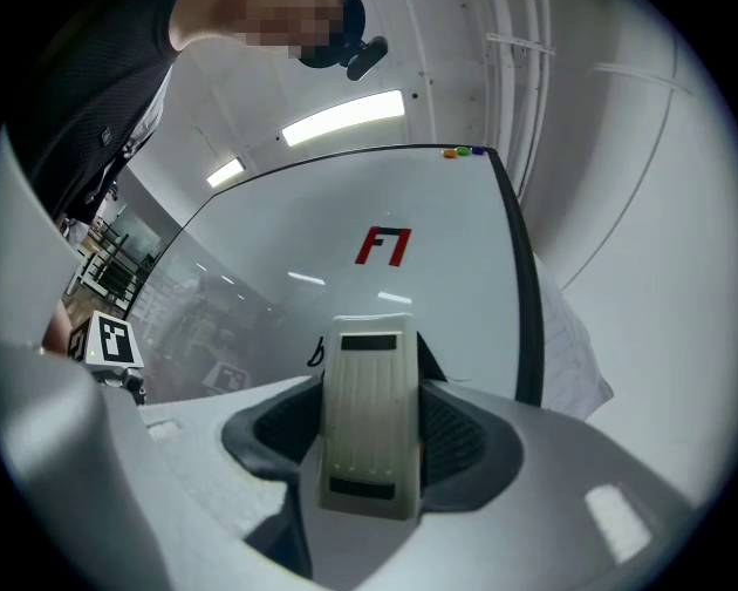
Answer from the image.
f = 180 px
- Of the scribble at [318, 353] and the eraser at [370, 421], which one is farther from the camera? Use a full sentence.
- Comparing the eraser at [370, 421] with the scribble at [318, 353], the object at greater depth is the scribble.
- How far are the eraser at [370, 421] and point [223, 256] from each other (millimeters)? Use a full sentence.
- The 3D distance between the eraser at [370, 421] and point [223, 256] comes to 370 millimetres.
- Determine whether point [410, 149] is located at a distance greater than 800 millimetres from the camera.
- No.
